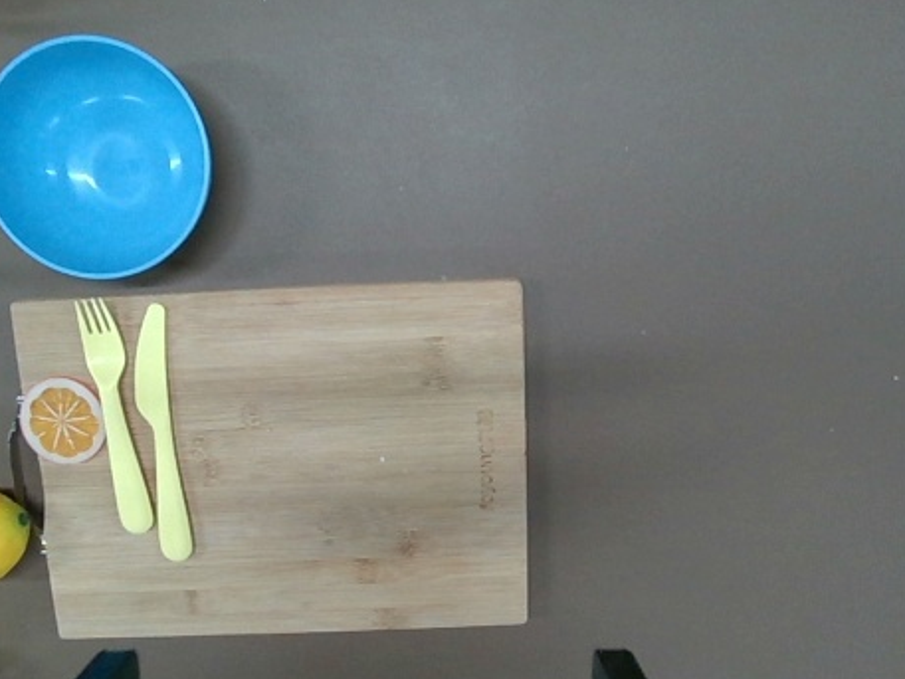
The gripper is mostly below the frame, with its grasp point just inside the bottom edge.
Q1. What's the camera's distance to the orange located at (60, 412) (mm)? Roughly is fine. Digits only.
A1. 498

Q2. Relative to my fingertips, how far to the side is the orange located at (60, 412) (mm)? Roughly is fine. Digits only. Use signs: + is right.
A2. -222

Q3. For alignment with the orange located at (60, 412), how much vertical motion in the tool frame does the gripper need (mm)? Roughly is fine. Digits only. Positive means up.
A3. 9

